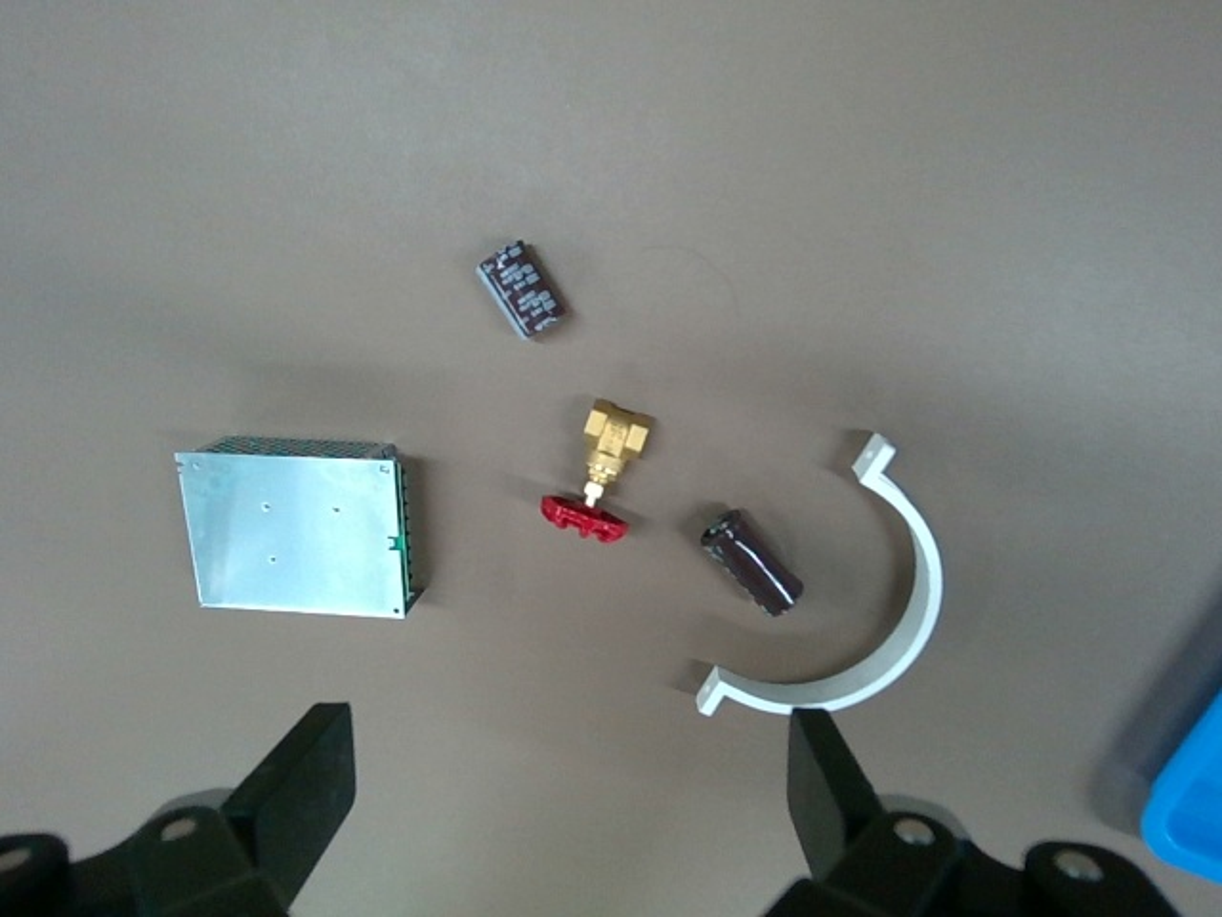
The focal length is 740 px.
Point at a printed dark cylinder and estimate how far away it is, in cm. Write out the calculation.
Pixel: (520, 289)
Endpoints: (496, 250), (549, 330)
Size in the image = √((549 - 496)² + (330 - 250)²) = 96 px
Physical size ≈ 4.9 cm
Distance from the camera = focal length · physical size / size in the image = 740 · 4.9 / 96 = 37.8 cm
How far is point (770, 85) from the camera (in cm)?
37.8
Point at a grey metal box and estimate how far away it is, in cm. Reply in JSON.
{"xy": [296, 526], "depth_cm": 42.6}
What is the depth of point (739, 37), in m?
0.373
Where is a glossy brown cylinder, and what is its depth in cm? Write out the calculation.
Pixel: (749, 560)
Endpoints: (716, 521), (789, 609)
Size in the image = √((789 - 716)² + (609 - 521)²) = 114 px
Physical size ≈ 6.6 cm
Distance from the camera = focal length · physical size / size in the image = 740 · 6.6 / 114 = 42.8 cm
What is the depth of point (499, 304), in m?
0.420
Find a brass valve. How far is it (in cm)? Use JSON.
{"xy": [606, 459], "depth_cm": 41.4}
